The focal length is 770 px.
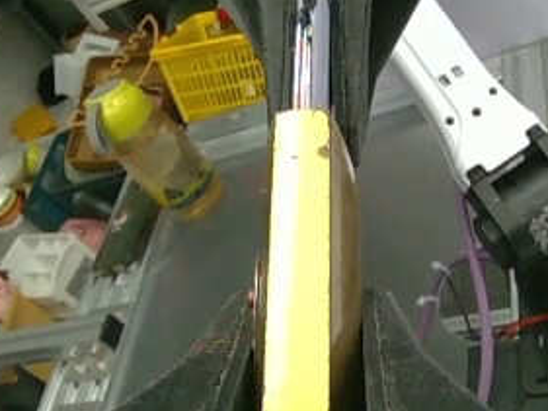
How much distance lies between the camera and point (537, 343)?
548mm

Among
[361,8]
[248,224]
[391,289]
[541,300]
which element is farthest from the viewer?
[248,224]

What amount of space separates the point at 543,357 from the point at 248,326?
0.474 metres

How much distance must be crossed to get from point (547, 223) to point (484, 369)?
0.128 meters

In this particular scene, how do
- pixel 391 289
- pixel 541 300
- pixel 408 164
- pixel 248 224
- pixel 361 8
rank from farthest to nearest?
pixel 248 224 > pixel 408 164 > pixel 391 289 > pixel 541 300 > pixel 361 8

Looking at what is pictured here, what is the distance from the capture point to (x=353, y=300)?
123 mm

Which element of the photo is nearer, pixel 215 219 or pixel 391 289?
pixel 391 289

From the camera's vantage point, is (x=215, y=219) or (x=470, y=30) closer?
(x=470, y=30)

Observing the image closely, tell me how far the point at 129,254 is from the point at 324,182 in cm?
78.1

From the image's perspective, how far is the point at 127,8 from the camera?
255.9cm

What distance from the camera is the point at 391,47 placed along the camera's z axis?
0.184 metres

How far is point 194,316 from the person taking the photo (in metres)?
0.778

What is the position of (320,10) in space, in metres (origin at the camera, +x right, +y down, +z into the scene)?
(0.010, -0.039, 0.154)

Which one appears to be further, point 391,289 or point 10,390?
point 10,390

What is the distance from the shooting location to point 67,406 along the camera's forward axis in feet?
2.591

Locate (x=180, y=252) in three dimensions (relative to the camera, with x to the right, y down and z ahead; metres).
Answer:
(-0.100, 0.051, 0.853)

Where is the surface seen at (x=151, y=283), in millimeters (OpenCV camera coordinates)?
(-131, 84, 846)

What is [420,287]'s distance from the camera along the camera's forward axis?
2.117 feet

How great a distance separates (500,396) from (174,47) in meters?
1.537

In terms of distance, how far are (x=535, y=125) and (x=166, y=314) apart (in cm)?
45.5

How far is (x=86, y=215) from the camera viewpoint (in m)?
2.235

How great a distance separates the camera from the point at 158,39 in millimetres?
2119

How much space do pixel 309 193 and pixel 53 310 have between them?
195.0 cm
